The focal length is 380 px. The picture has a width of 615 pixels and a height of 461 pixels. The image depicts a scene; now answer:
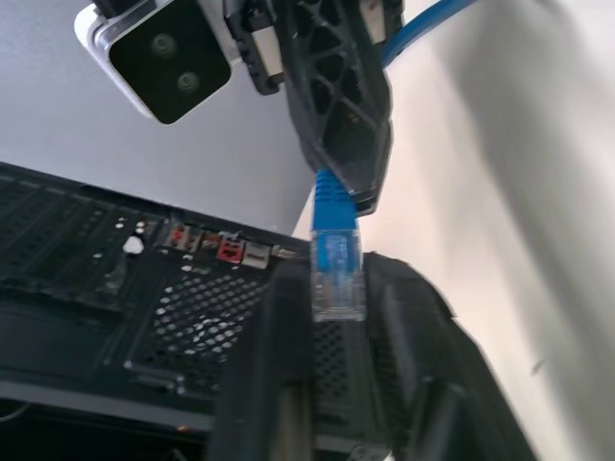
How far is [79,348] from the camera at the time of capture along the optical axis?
8.34 inches

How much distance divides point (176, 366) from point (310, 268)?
16.8 centimetres

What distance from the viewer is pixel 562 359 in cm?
12.6

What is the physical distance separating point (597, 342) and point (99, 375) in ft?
0.74

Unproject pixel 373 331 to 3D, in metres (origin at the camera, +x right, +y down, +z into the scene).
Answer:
(0.013, 0.020, 0.077)

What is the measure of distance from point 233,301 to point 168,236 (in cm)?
8.4

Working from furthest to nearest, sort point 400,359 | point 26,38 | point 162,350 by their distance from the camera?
point 26,38, point 162,350, point 400,359

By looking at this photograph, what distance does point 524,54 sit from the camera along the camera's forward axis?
0.18 meters

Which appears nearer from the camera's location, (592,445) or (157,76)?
(592,445)

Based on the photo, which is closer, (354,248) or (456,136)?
(354,248)

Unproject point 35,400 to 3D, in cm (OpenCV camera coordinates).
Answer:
(-14.1, 8.6, 19.2)

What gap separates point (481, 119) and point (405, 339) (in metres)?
0.18

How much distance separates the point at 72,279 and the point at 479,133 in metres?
0.27

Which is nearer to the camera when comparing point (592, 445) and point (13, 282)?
point (592, 445)

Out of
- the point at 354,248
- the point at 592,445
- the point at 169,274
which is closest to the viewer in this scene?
the point at 354,248

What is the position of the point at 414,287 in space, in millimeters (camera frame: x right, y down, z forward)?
(21, 11, 76)

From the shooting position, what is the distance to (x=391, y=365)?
6.8 cm

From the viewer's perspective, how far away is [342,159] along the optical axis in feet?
0.32

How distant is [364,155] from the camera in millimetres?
95

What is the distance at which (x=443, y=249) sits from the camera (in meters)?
0.22

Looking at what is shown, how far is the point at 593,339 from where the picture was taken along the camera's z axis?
0.12m

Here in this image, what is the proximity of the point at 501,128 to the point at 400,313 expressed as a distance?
161 millimetres

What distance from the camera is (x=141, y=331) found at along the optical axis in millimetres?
231
